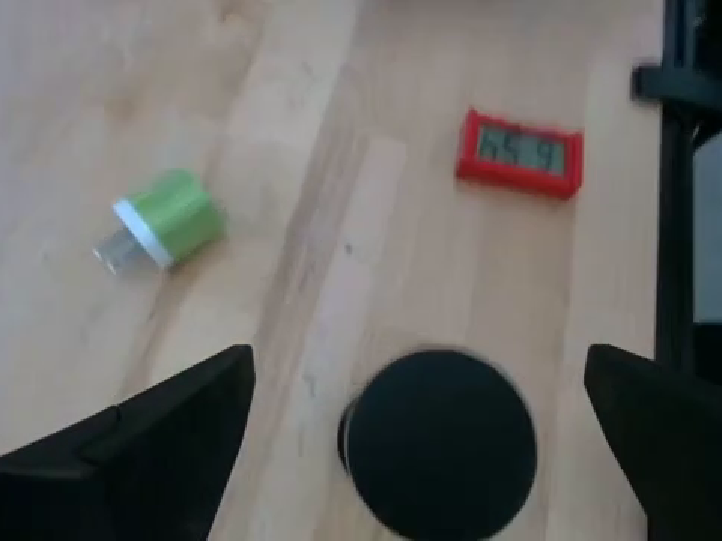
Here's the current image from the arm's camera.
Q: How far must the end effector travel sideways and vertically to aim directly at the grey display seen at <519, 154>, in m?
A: Right by 0.063 m, then up by 0.030 m.
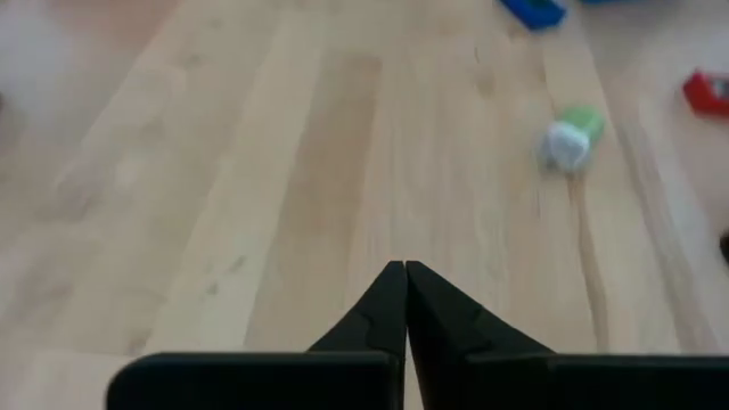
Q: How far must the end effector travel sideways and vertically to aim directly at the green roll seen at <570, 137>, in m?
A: Right by 0.119 m, then up by 0.018 m.
